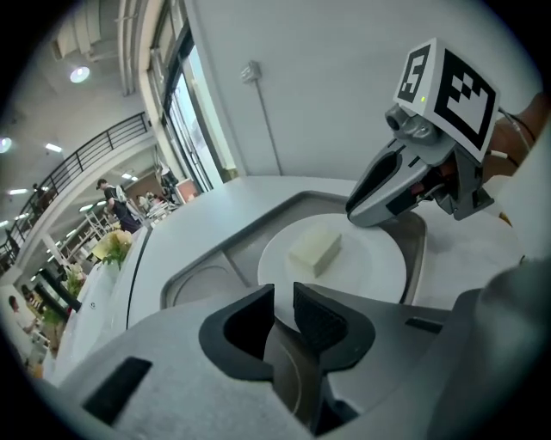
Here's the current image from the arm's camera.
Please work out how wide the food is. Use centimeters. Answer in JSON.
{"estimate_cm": 4.4}

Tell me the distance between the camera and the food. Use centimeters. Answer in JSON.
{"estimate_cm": 13.5}

